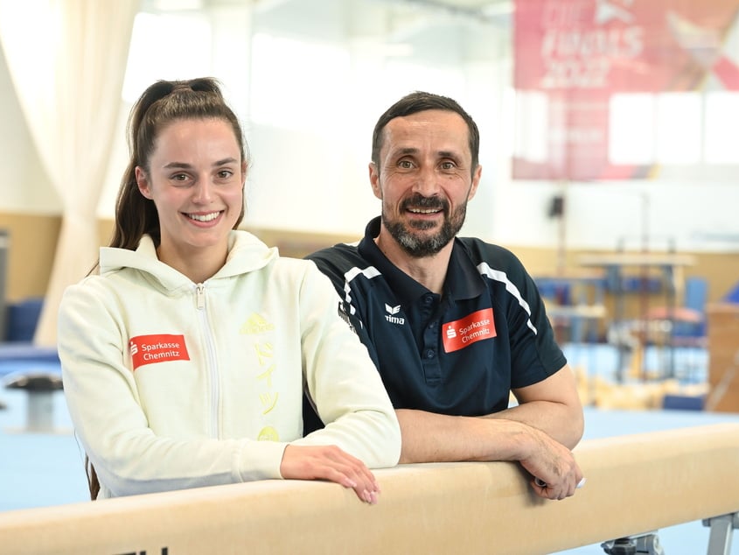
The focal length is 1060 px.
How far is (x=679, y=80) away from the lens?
6.96 m

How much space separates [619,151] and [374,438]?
18.8ft

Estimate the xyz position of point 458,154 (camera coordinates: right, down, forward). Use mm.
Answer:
(185, -255, 2193)

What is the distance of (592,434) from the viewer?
5.58 m

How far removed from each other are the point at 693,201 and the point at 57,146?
32.9 feet

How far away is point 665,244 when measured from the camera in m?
15.8

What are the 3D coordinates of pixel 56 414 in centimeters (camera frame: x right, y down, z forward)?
(-193, 84, 649)

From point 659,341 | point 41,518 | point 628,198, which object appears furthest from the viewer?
point 628,198

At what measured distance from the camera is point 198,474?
1548 mm

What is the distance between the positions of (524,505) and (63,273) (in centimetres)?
760

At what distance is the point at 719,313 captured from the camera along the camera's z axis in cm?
733

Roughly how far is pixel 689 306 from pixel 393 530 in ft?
44.7

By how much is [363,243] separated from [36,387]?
3754mm

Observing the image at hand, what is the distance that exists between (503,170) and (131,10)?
897cm

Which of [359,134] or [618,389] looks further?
[359,134]

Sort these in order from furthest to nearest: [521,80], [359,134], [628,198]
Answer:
[628,198] → [359,134] → [521,80]

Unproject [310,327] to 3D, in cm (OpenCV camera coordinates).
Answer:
(-10, 9, 180)

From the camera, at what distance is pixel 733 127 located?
6909 millimetres

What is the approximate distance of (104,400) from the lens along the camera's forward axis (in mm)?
1593

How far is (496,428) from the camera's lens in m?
1.91

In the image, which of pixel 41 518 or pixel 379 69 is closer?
pixel 41 518

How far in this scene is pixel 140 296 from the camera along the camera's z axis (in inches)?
67.4

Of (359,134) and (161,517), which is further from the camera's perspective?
(359,134)
